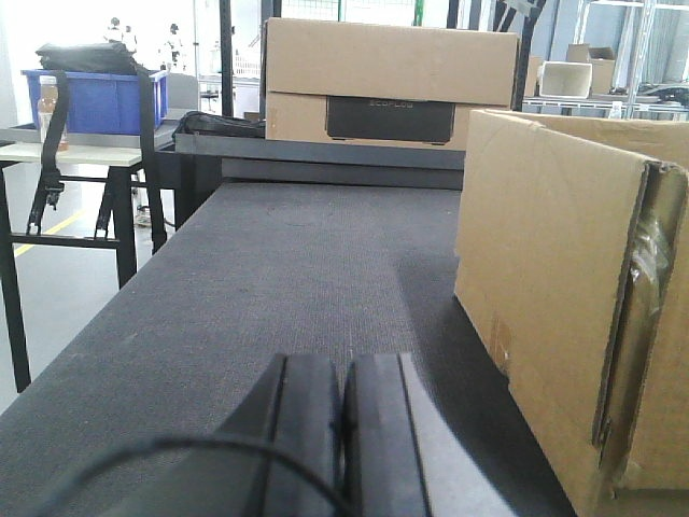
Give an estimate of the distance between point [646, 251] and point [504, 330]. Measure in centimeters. Around 18.3 cm.
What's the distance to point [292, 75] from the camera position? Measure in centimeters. Around 98.6 cm.
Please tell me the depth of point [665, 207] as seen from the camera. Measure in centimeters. Around 23.3 cm.
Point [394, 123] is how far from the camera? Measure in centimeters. Around 102.2 cm.
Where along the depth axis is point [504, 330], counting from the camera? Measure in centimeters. Around 40.8 cm.
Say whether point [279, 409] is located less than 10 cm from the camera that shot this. Yes.
